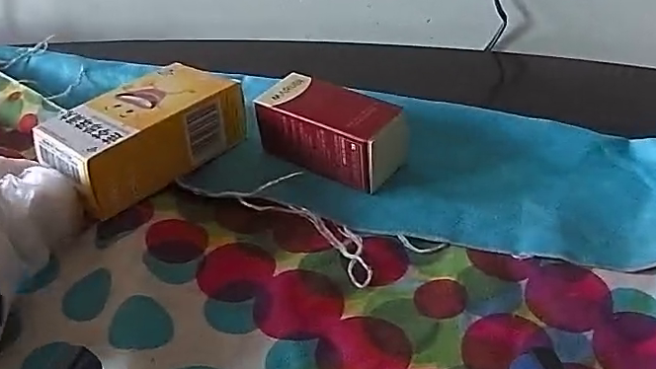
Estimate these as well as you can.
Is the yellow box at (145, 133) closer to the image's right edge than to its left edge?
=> no
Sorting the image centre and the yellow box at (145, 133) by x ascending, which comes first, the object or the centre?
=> the object
